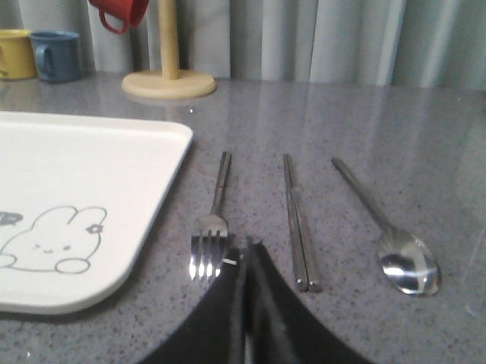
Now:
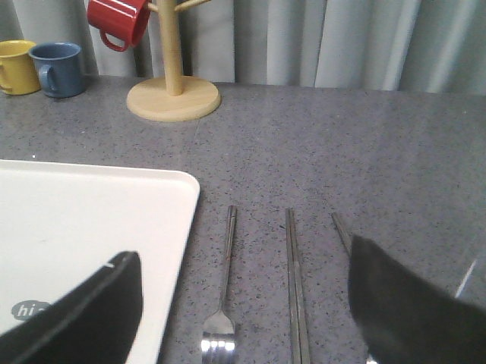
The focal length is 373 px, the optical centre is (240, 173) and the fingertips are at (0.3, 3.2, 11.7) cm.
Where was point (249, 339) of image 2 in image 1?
[245, 245]
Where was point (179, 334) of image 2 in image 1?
[166, 240]
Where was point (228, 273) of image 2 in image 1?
[222, 196]
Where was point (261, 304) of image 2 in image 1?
[258, 220]
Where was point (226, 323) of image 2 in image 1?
[218, 222]
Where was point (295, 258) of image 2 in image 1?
[293, 185]
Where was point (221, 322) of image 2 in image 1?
[212, 222]
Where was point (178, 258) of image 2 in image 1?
[167, 180]
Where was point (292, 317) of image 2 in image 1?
[293, 226]
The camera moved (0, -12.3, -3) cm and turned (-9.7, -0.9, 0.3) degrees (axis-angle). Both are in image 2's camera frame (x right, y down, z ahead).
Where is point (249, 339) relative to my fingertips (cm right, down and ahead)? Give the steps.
Same point in image 1: (245, 245)
Lens distortion: small
With the camera's turn undone = (245, 245) rotated by (9.7, 0.9, -0.3) degrees = (251, 181)
Shift in y = 181 - 339 = -158 px
Pixels from centre = 181 - 173 = 8 px
Depth = (focal length · move down - pixels from centre · move ahead) / shift = (373 · (-12.3) - 8 · (-3)) / (-158) = (-4587.9 - (-24)) / (-158) = -4563.9 / (-158) = 28.9 cm
Right of the camera = (x - centre x) · depth / focal length = (249 - 240) · 28.9 / 373 = 0.7 cm
Down from the camera = (y - centre y) · depth / focal length = (339 - 173) · 28.9 / 373 = 12.9 cm
From the fingertips = (right, down, depth) - fingertips = (0.7, 12.9, 28.9) - (0.3, 3.2, 11.7) = (0.4, 9.7, 17.2) cm
Between the fingers? no
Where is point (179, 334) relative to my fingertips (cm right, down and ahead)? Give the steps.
Same point in image 1: (166, 240)
Lens distortion: small
With the camera's turn undone = (166, 240) rotated by (9.7, 0.9, -0.3) degrees = (173, 176)
Shift in y = 176 - 334 = -158 px
Pixels from centre = 176 - 173 = 3 px
Depth = (focal length · move down - pixels from centre · move ahead) / shift = (373 · (-12.3) - 3 · (-3)) / (-158) = (-4587.9 - (-9)) / (-158) = -4578.9 / (-158) = 29.0 cm
Right of the camera = (x - centre x) · depth / focal length = (179 - 240) · 29.0 / 373 = -4.7 cm
Down from the camera = (y - centre y) · depth / focal length = (334 - 173) · 29.0 / 373 = 12.5 cm
From the fingertips = (right, down, depth) - fingertips = (-4.7, 12.5, 29.0) - (0.3, 3.2, 11.7) = (-5.0, 9.3, 17.3) cm
Between the fingers? no
